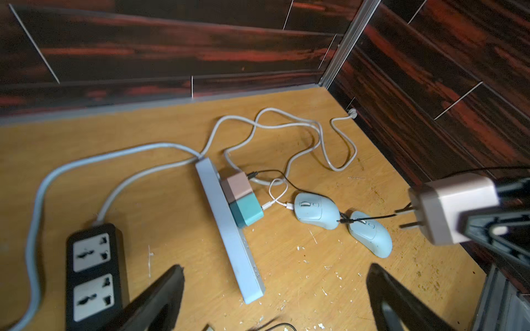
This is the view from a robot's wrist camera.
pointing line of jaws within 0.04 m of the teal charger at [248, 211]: nope
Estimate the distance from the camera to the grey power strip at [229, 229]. 0.280 m
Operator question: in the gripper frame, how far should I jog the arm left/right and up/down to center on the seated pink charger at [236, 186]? 0.058 m left, then 0.080 m down
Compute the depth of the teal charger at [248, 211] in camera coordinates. 0.293 m
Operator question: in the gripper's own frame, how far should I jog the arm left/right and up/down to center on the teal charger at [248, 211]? 0.037 m left, then 0.103 m down
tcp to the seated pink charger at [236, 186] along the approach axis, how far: 0.202 m
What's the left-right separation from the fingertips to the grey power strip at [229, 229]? 0.063 m left
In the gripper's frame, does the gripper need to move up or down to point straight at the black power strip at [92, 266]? down
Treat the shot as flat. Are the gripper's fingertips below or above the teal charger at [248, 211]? below
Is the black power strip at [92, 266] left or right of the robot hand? left
